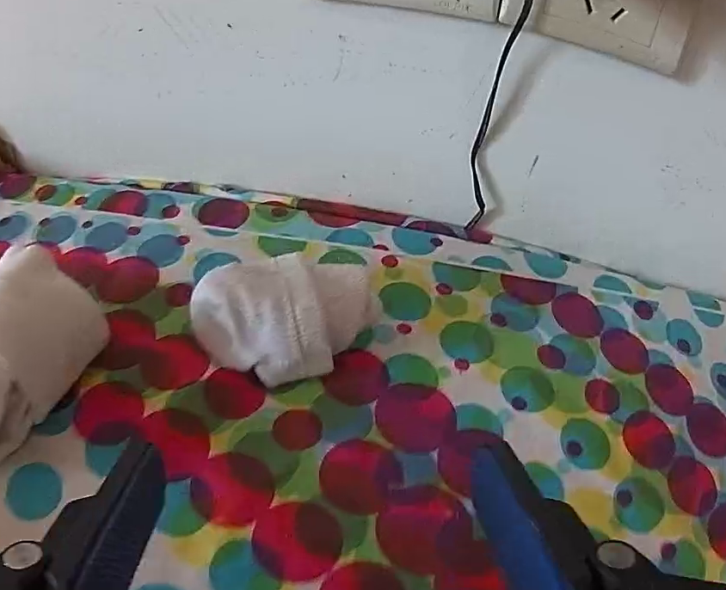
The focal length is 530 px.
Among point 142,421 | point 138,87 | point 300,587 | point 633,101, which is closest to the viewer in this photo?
point 300,587

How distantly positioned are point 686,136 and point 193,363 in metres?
0.246

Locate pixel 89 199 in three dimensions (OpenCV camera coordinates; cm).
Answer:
(-15.4, -5.6, 27.0)

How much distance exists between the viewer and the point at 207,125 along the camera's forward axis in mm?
257

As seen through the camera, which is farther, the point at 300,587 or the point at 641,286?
the point at 641,286

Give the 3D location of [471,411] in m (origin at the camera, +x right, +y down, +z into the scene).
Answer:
(0.043, 0.045, 0.201)

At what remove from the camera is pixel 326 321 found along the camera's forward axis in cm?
18.7

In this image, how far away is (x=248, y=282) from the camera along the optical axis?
0.185 meters

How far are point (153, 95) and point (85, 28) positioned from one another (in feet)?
0.177

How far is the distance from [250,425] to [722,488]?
0.662 feet

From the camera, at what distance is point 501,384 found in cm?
21.0

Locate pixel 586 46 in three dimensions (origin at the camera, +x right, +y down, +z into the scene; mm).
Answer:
(97, -106, 195)

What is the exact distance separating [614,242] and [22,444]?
0.294 m

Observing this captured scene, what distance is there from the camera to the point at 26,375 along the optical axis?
0.154 metres

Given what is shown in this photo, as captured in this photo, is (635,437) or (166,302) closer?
(635,437)

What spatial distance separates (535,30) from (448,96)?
0.172 feet

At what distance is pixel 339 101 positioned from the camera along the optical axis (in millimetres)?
238

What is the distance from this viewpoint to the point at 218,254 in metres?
0.248

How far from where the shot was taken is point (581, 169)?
23.8 cm

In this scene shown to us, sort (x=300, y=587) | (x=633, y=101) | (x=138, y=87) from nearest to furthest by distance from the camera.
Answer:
(x=300, y=587), (x=633, y=101), (x=138, y=87)

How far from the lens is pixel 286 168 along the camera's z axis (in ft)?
0.884

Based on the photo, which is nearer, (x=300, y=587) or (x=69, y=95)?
(x=300, y=587)

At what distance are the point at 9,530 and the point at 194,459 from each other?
0.248 ft
